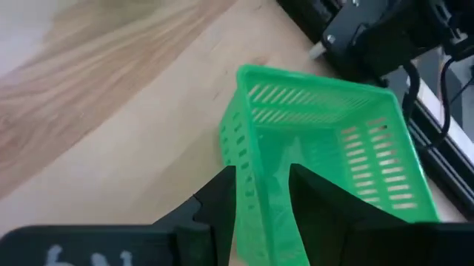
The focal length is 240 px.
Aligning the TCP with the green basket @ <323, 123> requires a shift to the right.
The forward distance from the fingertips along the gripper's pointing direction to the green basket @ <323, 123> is 10 cm.
